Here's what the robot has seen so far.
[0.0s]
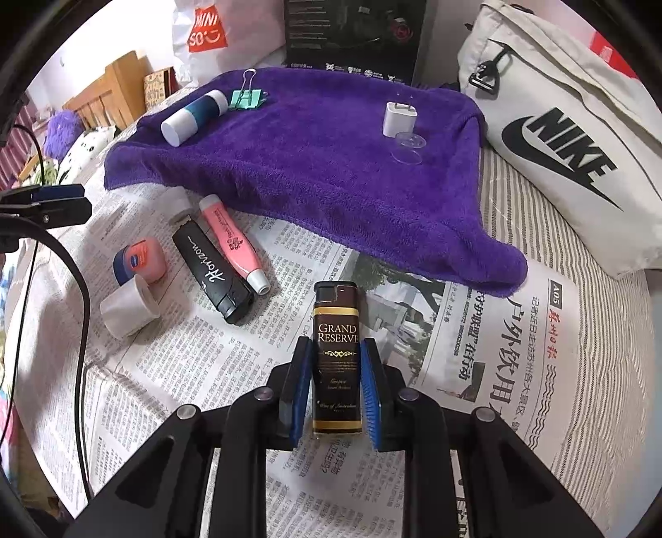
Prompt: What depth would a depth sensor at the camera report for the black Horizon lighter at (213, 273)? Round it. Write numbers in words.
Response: Thirteen centimetres

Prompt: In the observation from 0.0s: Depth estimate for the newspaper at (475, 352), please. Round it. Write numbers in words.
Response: Twelve centimetres

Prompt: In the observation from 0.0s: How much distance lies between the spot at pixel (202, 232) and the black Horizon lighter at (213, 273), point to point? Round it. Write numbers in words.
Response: Four centimetres

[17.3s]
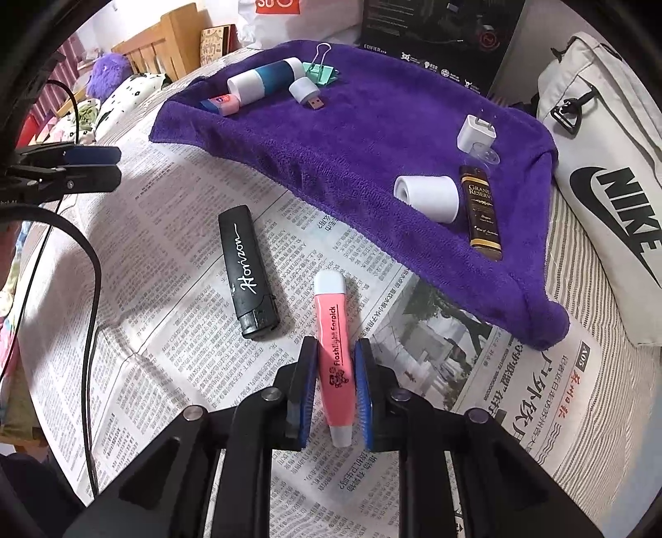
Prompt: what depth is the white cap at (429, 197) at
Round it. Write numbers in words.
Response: Thirteen centimetres

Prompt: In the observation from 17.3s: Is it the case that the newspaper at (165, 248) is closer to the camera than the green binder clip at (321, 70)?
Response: Yep

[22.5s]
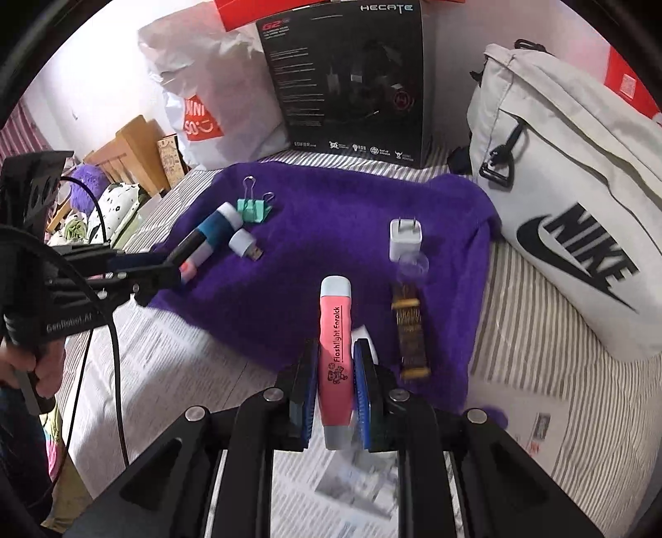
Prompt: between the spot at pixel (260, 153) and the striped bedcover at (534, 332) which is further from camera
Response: The spot at pixel (260, 153)

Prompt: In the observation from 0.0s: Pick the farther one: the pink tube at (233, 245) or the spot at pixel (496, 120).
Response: The spot at pixel (496, 120)

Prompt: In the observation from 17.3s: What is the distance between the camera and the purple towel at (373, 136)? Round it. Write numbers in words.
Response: Eighteen centimetres

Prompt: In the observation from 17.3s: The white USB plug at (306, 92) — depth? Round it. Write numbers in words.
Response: Eighteen centimetres

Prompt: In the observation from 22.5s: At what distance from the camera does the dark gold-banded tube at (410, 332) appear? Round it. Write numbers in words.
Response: Eighteen centimetres

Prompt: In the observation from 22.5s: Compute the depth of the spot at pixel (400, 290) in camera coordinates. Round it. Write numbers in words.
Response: Twenty centimetres

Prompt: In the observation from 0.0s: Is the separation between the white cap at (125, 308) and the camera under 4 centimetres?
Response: Nope

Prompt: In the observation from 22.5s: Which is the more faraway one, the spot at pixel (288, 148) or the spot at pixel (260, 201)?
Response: The spot at pixel (288, 148)

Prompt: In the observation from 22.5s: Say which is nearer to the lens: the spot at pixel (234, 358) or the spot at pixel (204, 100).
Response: The spot at pixel (234, 358)

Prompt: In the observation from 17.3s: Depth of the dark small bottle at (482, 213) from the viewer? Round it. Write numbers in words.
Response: Fourteen centimetres

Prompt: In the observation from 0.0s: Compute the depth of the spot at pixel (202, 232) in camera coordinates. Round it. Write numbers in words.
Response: Fifteen centimetres

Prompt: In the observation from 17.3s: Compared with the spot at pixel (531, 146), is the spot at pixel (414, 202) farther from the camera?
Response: Nope

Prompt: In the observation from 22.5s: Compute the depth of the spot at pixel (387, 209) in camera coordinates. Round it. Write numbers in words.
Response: Twenty-six centimetres

